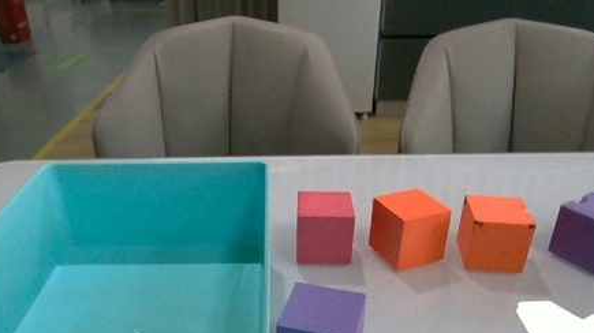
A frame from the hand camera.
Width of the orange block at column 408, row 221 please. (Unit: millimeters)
The span of the orange block at column 408, row 221 from edge to edge is 77 millimetres.
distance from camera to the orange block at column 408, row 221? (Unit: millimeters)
Looking through the camera, the orange block at column 408, row 221 is about 540 millimetres away.
